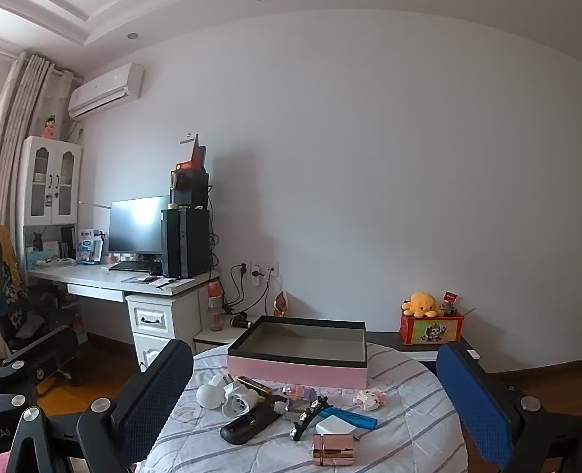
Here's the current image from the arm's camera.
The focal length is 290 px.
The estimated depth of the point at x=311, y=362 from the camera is 50.5 cm.
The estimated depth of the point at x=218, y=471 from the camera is 26.7 cm.
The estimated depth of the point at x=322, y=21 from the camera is 161.9 cm.
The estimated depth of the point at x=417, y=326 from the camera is 133.1 cm.
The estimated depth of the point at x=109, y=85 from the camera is 176.6 cm.
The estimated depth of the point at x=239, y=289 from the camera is 171.5 cm.
